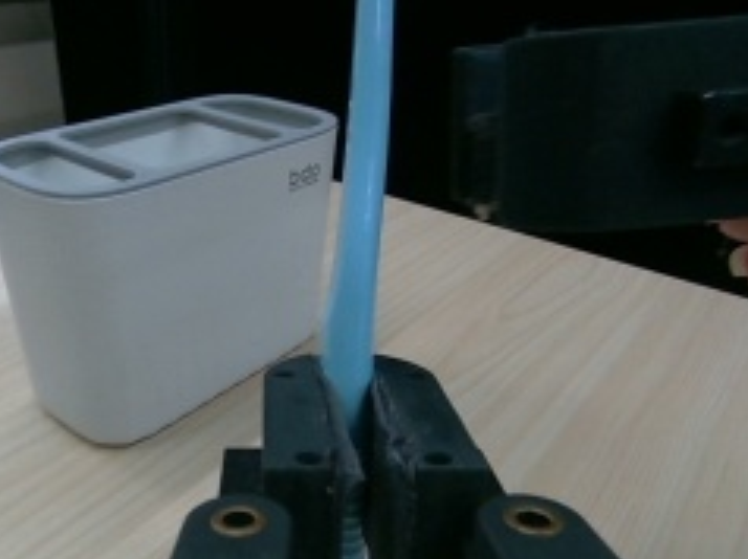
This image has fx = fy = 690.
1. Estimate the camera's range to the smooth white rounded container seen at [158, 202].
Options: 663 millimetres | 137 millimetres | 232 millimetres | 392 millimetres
232 millimetres
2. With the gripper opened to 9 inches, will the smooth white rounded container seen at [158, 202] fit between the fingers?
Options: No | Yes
Yes
